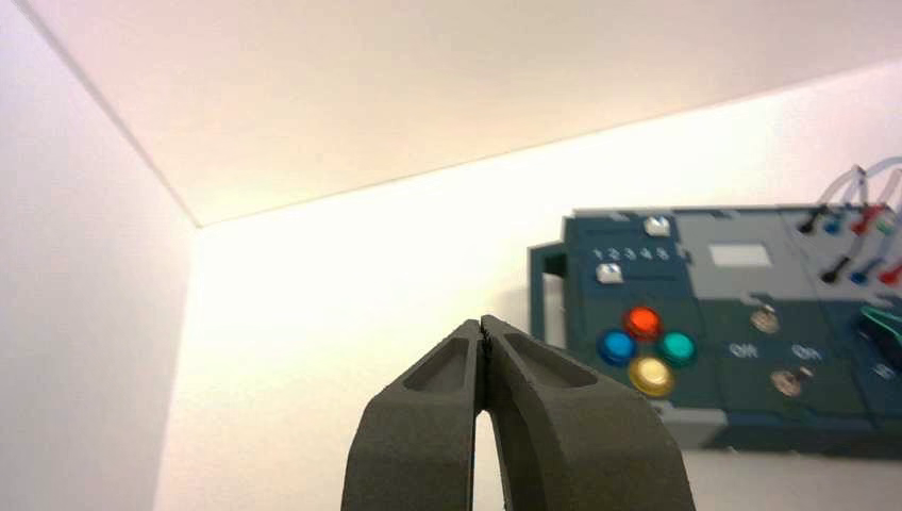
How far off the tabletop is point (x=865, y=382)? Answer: It's 85 mm up.
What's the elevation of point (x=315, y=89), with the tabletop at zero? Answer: It's 153 mm up.
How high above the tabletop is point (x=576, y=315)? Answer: It's 85 mm up.
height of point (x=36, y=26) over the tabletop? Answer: It's 281 mm up.
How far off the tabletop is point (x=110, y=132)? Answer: It's 173 mm up.
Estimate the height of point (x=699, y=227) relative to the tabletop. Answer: Its height is 83 mm.
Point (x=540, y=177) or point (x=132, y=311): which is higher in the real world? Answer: Point (x=132, y=311) is higher.
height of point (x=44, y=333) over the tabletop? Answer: Its height is 158 mm.
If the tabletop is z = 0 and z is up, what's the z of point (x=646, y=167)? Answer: Its height is 0 mm.
